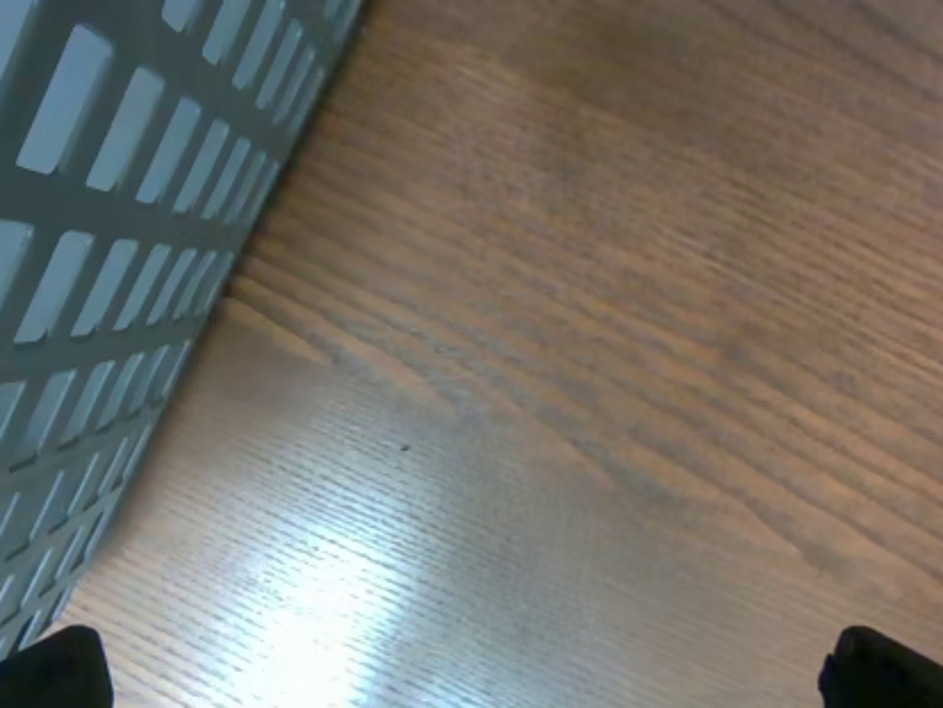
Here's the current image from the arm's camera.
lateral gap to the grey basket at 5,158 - left 7.6 cm
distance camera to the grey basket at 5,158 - 12.4 cm
